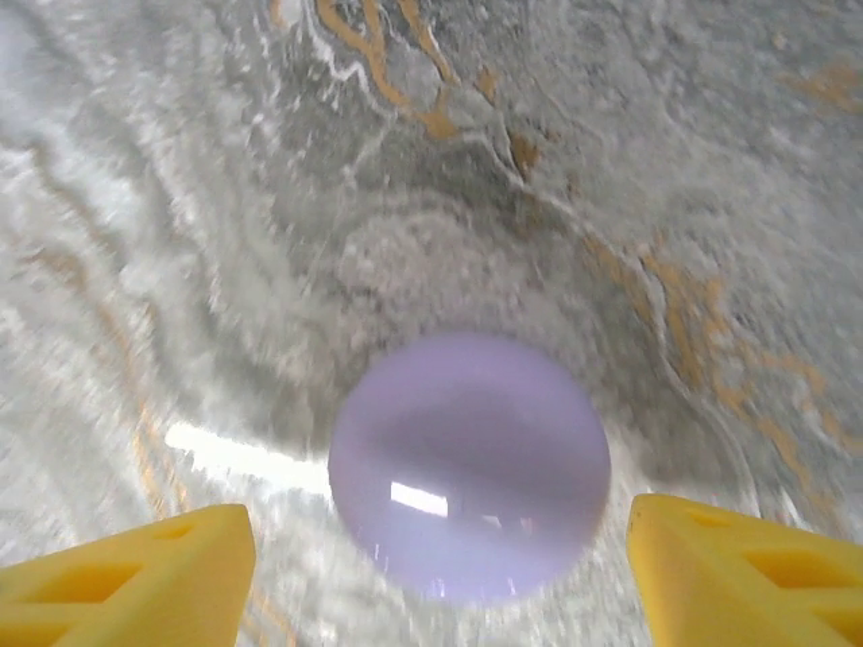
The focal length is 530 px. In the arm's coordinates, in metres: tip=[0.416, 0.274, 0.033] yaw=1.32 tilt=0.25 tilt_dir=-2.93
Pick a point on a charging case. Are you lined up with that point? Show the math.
Charging case: pixel (469, 465)
Where the gripper would land: (439, 523)
Gap right in the image ≈ 0.006 m
Gap up in the image ≈ 0.013 m
Image right, in the arm's axes = (cos(yaw), sin(yaw)) = (cos(1.32), sin(1.32)) = (0.248, 0.969)
Image up, in the arm's axes = (-sin(yaw), cos(yaw)) = (-0.969, 0.248)
Move = gap right * image right + gap up * image up = 0.006 * (0.248, 0.969) + 0.013 * (-0.969, 0.248) = (-0.011, 0.009) m
Target = tip + move = (0.416, 0.274) + (-0.011, 0.009) = (0.405, 0.283) m
Distance to move = sqrt((-0.011)^2 + 0.009^2) = 0.014 m
Lined up (within 0.02 m)? 0.014 < 0.02, so yes
